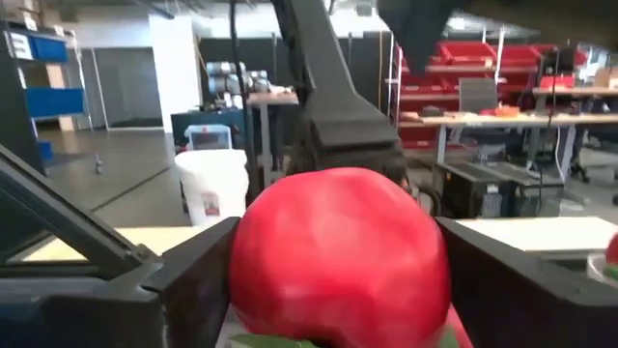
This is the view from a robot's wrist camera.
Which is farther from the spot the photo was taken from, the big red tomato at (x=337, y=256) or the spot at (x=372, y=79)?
The spot at (x=372, y=79), by depth.

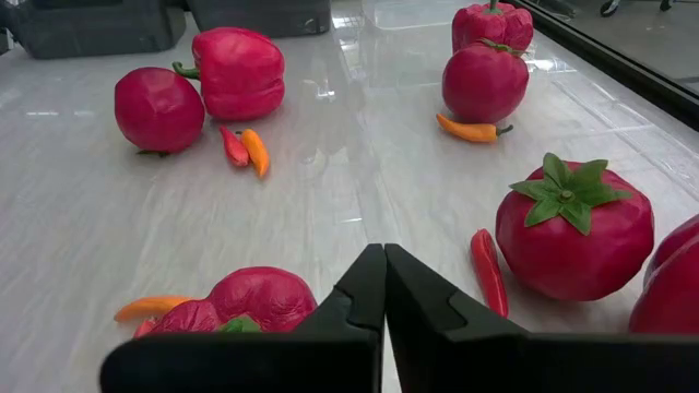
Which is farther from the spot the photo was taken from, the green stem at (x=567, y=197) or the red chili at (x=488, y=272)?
The red chili, by depth.

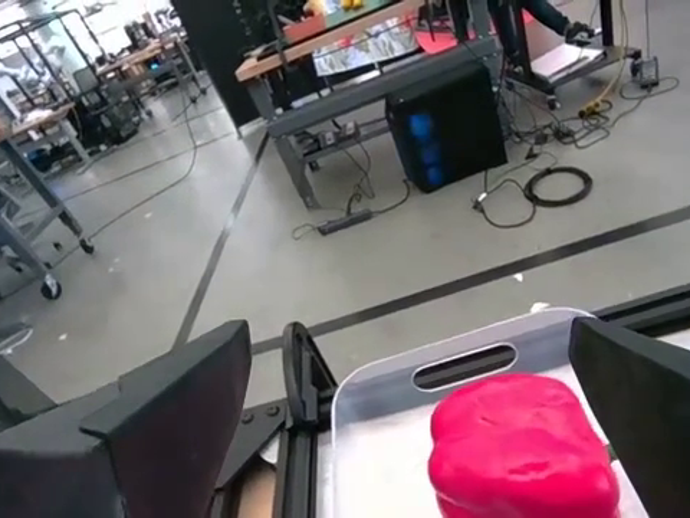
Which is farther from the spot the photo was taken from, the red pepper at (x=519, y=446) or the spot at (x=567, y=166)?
The spot at (x=567, y=166), by depth.

